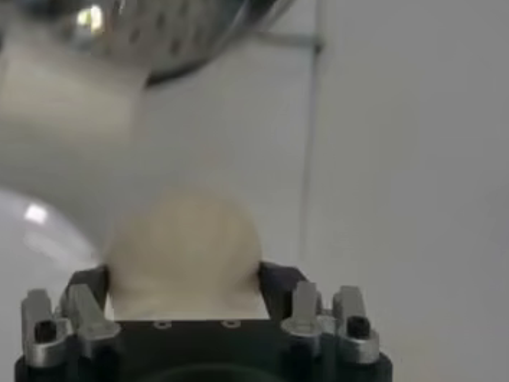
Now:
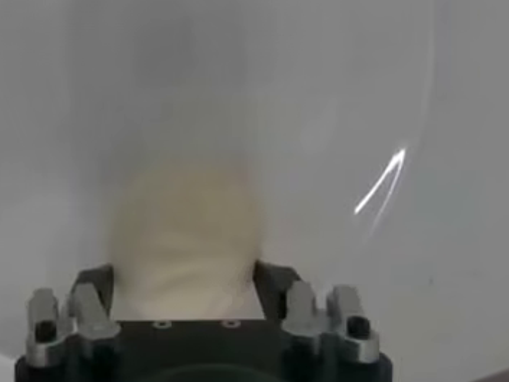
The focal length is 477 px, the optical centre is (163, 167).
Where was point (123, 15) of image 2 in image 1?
out of view
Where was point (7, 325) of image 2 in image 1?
out of view
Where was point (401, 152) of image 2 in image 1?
out of view
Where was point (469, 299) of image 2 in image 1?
out of view
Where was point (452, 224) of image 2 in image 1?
out of view
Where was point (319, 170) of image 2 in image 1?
out of view
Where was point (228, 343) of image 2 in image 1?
on the gripper
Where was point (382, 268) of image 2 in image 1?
out of view
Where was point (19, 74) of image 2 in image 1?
out of view
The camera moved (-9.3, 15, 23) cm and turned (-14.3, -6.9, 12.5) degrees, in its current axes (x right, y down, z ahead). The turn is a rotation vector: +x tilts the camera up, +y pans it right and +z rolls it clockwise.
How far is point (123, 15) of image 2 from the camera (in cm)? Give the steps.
Match in image 1: out of view, so can't triangulate
Estimated depth ≈ 22.9 cm
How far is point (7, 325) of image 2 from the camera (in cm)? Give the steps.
Match in image 1: out of view, so can't triangulate
Estimated depth ≈ 22.9 cm
